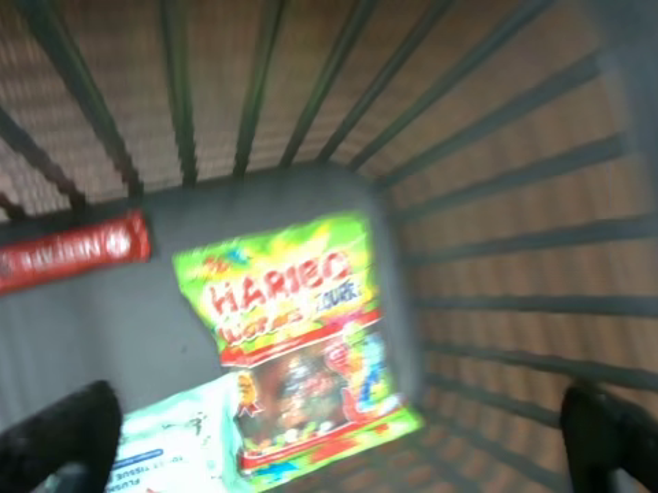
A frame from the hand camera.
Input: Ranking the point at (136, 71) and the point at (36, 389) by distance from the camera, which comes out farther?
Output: point at (36, 389)
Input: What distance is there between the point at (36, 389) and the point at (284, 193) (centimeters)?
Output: 21.9
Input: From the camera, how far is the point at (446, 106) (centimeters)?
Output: 25.0
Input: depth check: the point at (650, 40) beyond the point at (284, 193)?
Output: no
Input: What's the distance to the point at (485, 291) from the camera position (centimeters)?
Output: 27.7
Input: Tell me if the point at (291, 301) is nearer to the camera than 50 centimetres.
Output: yes
